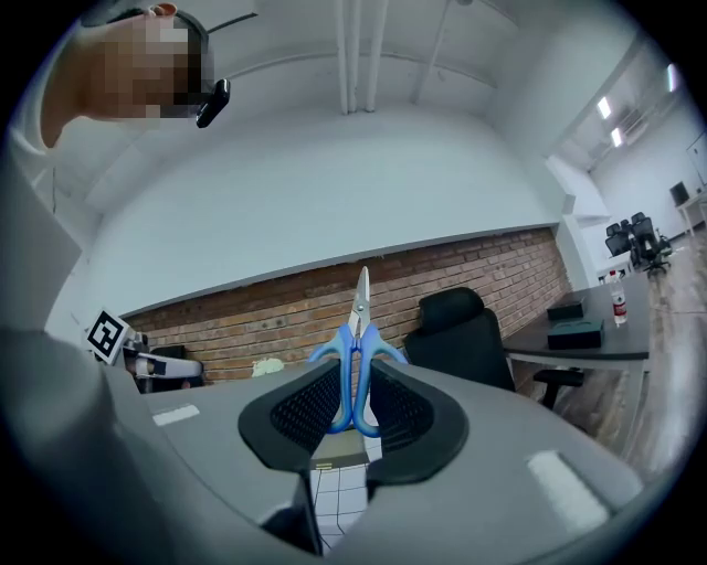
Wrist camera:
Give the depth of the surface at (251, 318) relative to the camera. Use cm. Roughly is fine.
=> 80
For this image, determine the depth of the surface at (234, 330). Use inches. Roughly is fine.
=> 31
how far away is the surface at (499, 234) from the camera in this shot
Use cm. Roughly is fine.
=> 100
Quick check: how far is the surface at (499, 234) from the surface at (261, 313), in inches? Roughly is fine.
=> 66
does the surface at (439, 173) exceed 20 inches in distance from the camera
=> Yes.
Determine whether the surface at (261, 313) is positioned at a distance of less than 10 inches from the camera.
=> No.
